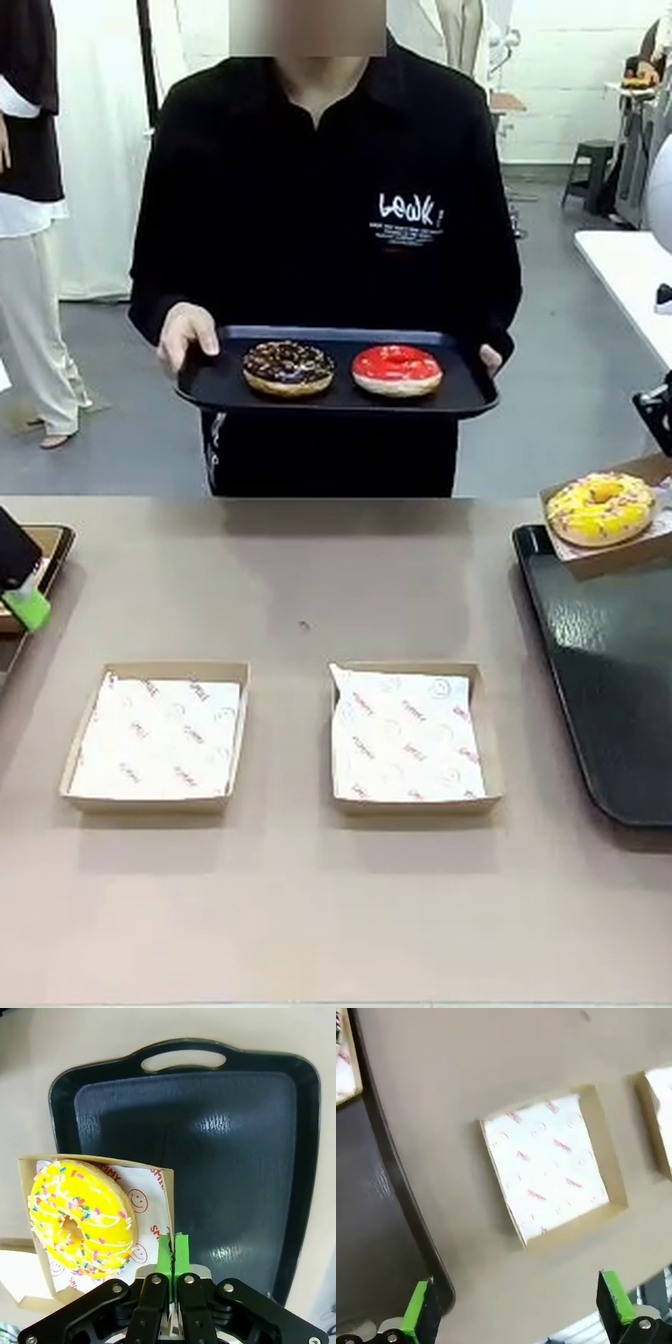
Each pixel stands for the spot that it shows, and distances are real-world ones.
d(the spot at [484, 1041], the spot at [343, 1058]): 14.3 cm.
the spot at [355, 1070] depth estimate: 23.4 cm.
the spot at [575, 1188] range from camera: 32.6 cm.
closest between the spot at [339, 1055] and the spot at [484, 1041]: The spot at [339, 1055].
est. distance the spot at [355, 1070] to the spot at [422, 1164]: 11.3 cm.
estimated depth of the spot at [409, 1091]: 27.5 cm.
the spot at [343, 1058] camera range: 22.8 cm.
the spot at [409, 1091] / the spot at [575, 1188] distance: 20.6 cm.
